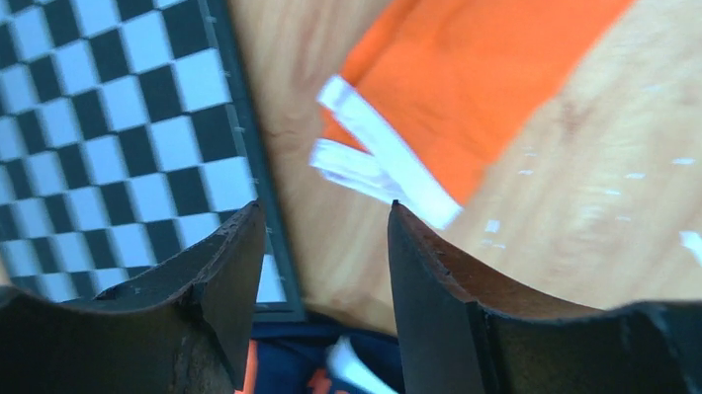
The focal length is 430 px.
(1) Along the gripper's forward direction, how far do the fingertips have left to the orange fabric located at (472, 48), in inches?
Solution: 4.0
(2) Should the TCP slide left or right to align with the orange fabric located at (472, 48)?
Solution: right
